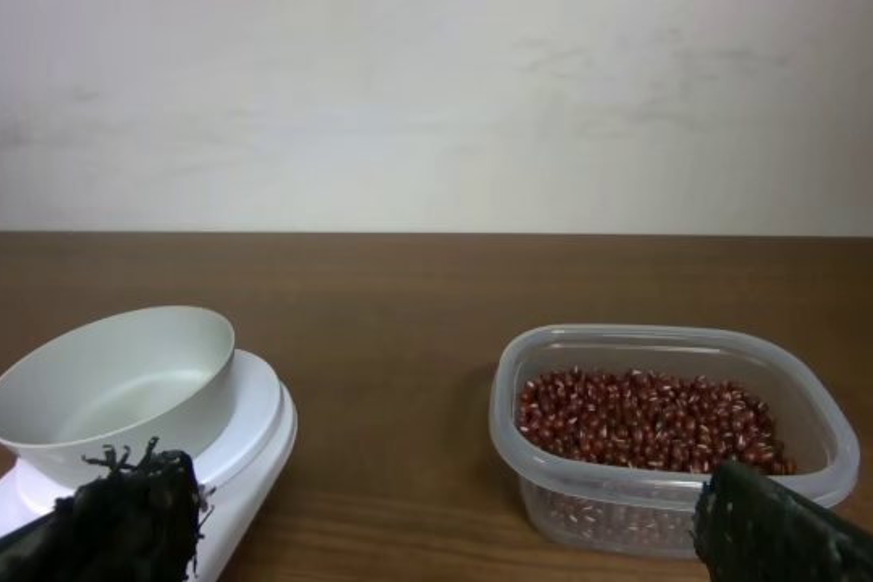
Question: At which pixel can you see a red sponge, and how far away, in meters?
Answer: I can't tell, because I don't see any red sponge.

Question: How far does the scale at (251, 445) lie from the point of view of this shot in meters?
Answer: approximately 0.289 metres

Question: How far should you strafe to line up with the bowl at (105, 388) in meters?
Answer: left 0.218 metres

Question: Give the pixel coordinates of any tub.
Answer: (673, 350)

